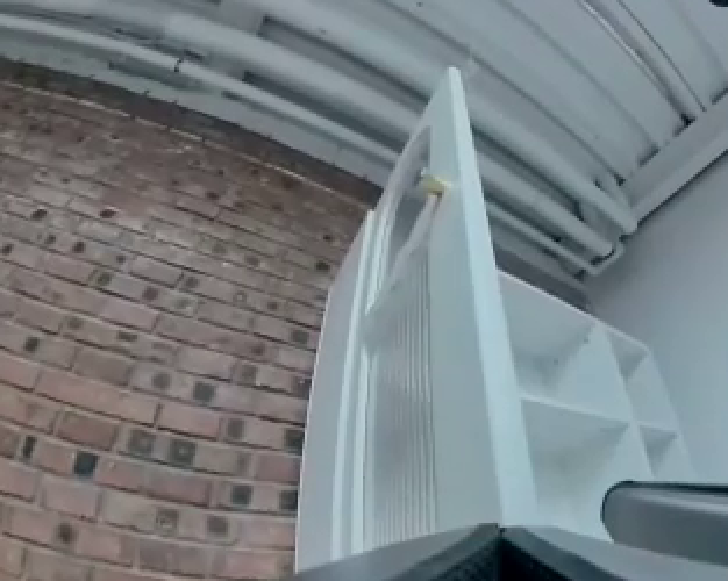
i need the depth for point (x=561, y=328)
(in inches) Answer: 34.6 in
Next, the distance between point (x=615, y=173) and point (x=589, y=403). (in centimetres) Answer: 140.2 cm
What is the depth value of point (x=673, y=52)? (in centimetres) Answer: 103.4 cm
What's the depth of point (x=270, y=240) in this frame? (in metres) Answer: 1.007 m
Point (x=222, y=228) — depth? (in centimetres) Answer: 96.6 cm
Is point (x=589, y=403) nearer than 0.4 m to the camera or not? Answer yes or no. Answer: No
